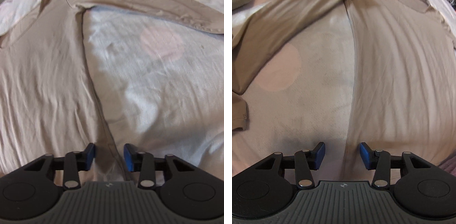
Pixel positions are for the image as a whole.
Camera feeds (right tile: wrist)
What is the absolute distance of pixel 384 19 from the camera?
0.198 meters

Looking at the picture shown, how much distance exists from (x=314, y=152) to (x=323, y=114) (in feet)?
0.200

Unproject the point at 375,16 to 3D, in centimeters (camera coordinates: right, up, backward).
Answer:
(5.9, 18.2, -19.1)

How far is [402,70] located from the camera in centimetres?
19.5

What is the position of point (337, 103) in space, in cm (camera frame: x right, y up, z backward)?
(-0.9, 1.1, -16.1)

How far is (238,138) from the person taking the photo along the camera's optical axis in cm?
11.9

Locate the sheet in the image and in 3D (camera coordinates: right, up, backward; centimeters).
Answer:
[315, 85], at (-3.5, 3.2, -15.5)

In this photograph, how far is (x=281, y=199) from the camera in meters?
0.044

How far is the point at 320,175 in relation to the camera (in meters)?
0.146

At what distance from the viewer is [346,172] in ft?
0.517

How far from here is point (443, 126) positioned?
0.733 feet

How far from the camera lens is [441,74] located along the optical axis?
236mm

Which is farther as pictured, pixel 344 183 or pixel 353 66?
pixel 353 66

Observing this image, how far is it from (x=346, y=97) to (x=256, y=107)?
0.115 m

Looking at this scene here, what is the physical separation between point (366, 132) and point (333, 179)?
3.03 inches

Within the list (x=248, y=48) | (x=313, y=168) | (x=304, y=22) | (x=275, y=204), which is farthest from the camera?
(x=304, y=22)

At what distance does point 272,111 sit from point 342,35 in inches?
5.67

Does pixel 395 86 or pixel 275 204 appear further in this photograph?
pixel 395 86
